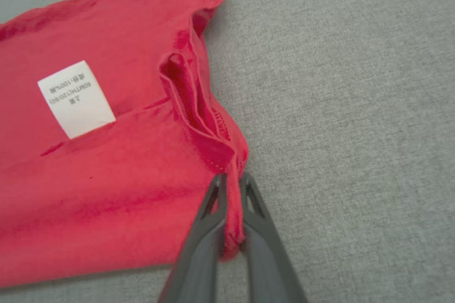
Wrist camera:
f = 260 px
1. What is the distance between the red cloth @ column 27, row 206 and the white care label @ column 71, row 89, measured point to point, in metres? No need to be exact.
0.06
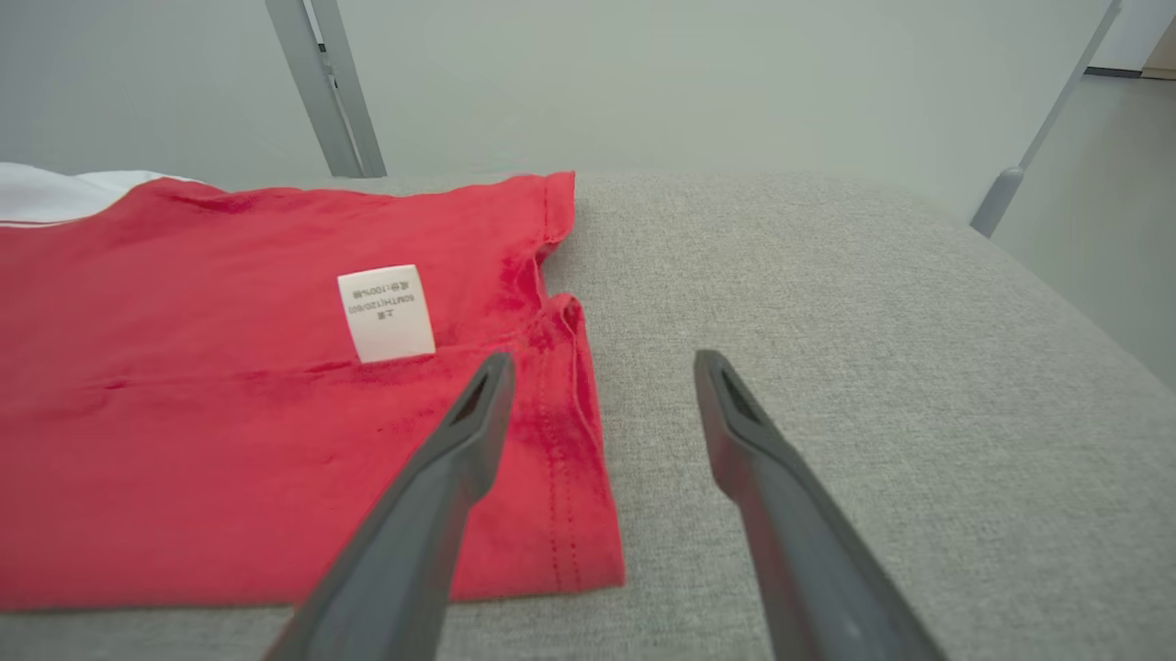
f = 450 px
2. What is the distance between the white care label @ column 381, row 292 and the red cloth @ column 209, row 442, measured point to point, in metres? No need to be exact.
0.07
